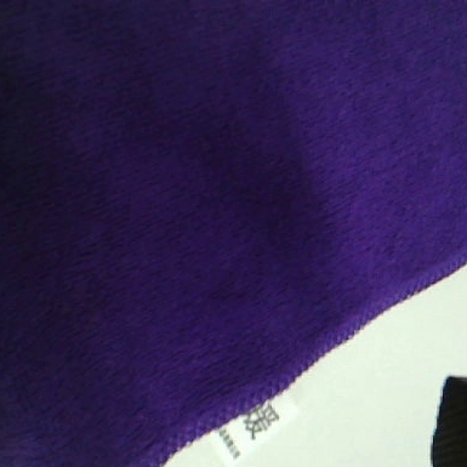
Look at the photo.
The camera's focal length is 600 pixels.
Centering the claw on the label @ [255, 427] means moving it 1.5 cm right and 2.1 cm down.
